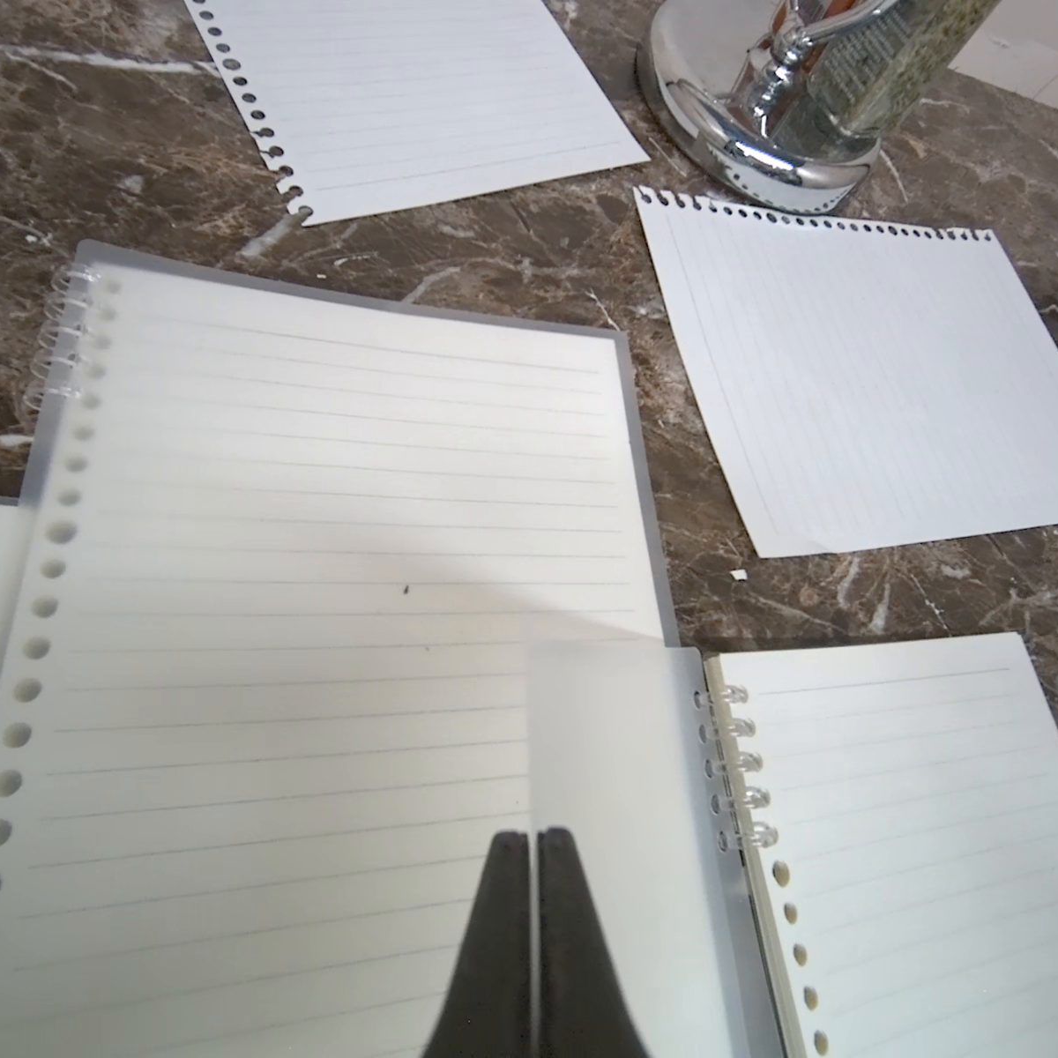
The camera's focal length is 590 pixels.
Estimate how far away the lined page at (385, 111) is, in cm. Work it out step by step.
Actual span: about 17.7 cm
Edge pixels: (240, 111), (614, 111)
Span in pixels = 614 - 240 = 374 px
Distance from the camera = focal length * actual span / span in pixels = 590 * 17.7 / 374 = 27.9 cm
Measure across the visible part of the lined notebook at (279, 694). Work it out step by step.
Actual span: about 13.3 cm
Edge pixels: (9, 642), (526, 743)
Span in pixels = sqrt((526 - 9)^2 + (743 - 642)^2) = 527 px
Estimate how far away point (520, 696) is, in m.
0.18
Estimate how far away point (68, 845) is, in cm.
13.4
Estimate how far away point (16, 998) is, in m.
0.12
